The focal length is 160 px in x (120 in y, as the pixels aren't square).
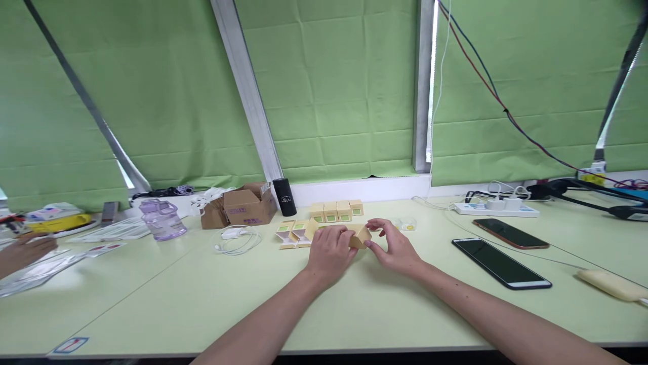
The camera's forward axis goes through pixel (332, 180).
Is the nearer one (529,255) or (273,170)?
(529,255)

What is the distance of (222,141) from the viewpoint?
81.7cm

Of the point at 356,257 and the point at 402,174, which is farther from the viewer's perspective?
the point at 402,174

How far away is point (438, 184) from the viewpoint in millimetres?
767

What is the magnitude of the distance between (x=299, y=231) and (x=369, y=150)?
2.030 feet

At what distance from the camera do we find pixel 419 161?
83.6 centimetres

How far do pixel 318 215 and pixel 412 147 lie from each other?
66.1 centimetres

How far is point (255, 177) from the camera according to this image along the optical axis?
34.62 inches

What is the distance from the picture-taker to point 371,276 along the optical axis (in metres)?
0.36

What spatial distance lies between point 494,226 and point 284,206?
0.86 metres

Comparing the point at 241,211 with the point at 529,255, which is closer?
the point at 529,255

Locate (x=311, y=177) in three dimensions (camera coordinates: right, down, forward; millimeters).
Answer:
(-116, -25, 890)

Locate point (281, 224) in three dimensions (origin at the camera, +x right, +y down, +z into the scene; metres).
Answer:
(-0.185, 0.209, 0.583)

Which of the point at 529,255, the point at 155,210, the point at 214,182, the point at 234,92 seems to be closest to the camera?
the point at 529,255

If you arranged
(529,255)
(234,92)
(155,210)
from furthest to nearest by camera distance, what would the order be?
(234,92)
(155,210)
(529,255)

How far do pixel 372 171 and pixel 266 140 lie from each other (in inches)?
22.63

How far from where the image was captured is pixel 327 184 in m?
0.84

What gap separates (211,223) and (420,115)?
3.670 ft

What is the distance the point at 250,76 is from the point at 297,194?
716 mm

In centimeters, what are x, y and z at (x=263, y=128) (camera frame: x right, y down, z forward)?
(-33.1, -32.5, 76.8)

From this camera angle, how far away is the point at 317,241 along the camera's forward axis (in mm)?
351

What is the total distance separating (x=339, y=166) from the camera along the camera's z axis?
866mm

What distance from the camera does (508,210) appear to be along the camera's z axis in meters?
0.57
